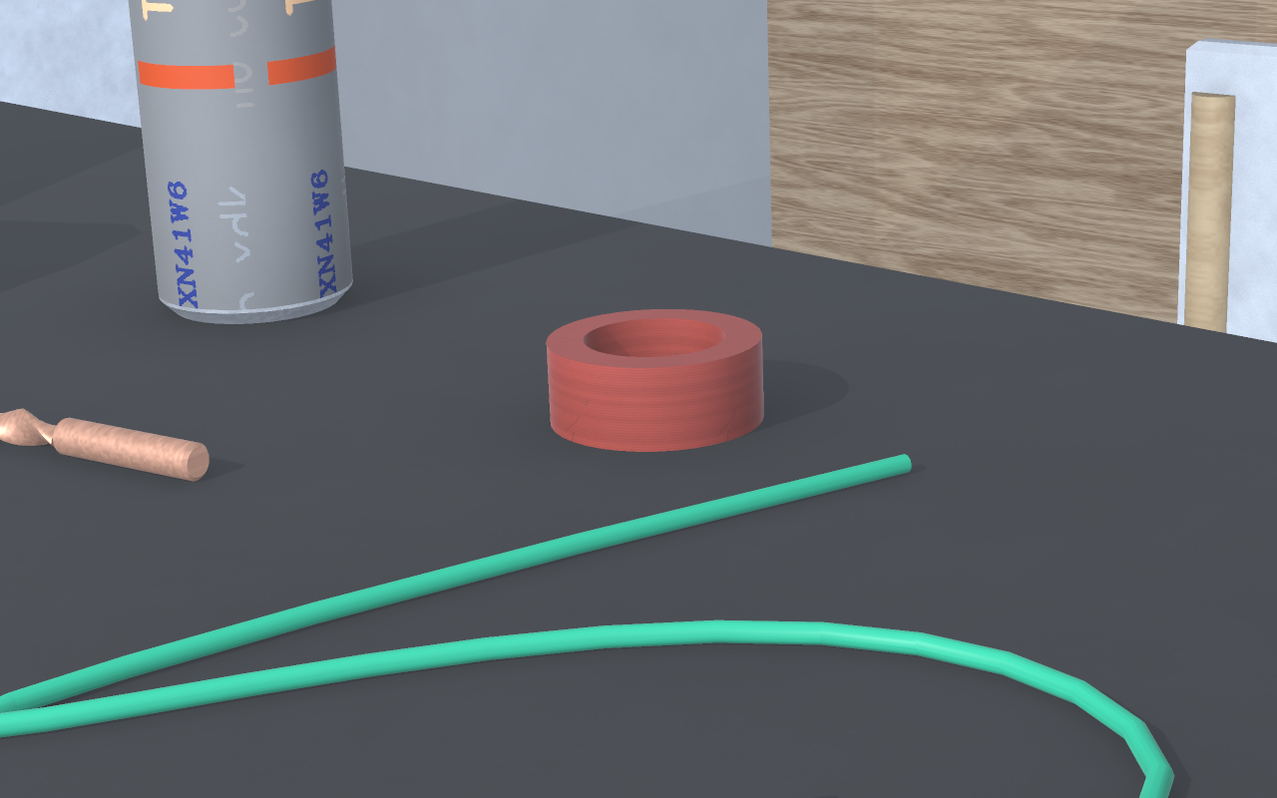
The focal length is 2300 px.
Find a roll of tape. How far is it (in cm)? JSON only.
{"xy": [655, 387], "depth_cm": 49.5}
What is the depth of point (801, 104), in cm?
413.3
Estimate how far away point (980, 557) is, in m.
0.432
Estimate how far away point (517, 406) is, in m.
0.534
